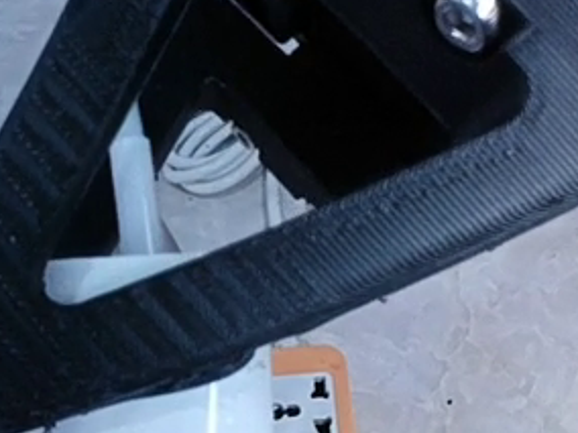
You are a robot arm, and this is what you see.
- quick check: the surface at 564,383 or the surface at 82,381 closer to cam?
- the surface at 82,381
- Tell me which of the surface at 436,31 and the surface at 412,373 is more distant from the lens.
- the surface at 412,373
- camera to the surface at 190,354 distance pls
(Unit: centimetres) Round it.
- 6 centimeters
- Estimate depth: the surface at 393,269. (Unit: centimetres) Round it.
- 6 centimeters
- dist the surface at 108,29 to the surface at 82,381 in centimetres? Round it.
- 3 centimeters
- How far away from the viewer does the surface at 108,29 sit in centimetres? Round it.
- 6 centimeters
